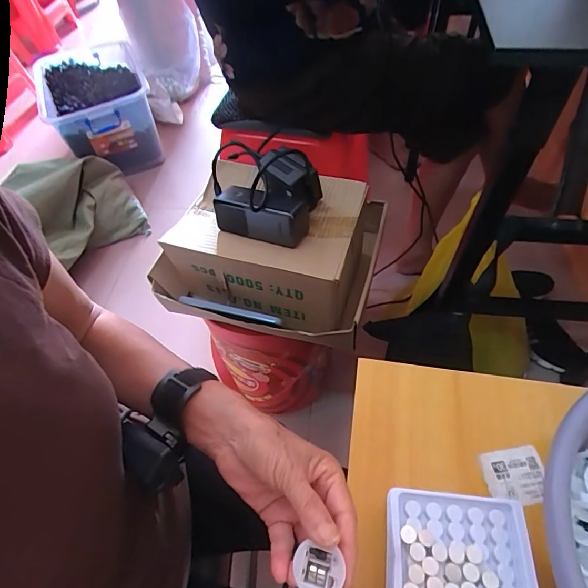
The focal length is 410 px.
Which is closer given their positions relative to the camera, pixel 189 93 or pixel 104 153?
pixel 104 153

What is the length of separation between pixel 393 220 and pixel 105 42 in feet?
3.66

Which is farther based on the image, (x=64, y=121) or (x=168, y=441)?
(x=64, y=121)

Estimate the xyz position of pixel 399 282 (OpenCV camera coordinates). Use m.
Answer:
(0.287, -0.032, 1.115)

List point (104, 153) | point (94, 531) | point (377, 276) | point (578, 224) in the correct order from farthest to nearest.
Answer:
1. point (104, 153)
2. point (377, 276)
3. point (578, 224)
4. point (94, 531)

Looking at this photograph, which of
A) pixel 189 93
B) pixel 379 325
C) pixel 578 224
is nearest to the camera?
pixel 578 224

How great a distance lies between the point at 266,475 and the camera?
0.933ft

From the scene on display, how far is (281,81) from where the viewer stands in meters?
0.68

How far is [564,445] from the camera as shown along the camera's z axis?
29.8 cm

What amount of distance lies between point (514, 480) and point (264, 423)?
24.9 centimetres

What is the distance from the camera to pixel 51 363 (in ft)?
0.81

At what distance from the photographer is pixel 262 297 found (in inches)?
23.57

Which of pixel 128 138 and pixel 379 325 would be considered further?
pixel 128 138

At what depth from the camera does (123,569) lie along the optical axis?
328 millimetres

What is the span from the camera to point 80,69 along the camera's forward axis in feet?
4.50

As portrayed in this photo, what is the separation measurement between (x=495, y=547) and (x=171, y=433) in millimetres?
256

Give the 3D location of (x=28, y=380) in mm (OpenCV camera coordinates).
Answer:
(-145, 47, 227)

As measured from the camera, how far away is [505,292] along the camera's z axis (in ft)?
2.41

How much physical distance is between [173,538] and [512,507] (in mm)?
302

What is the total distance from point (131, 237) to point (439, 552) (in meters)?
1.15

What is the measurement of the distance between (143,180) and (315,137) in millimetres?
857

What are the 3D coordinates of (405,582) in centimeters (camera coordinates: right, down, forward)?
(7.6, 19.7, 28.0)

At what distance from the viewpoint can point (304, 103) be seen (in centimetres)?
69.4
